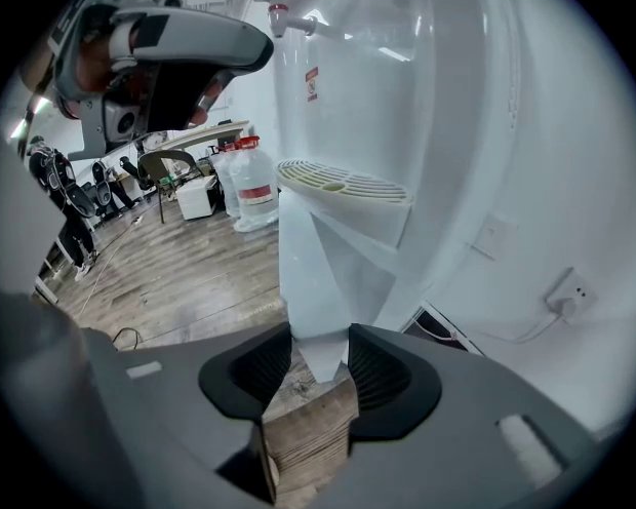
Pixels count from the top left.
Let me know whether the slotted drip tray is farther from the camera than 0.3 metres. -> nope
What distance separates the spot at pixel x=180, y=261 from the camera, in m? Leave out the unit. -> 0.734
From where this photo was taken, how far away is the spot at pixel x=296, y=184, in m? Leave out the unit. -> 0.142
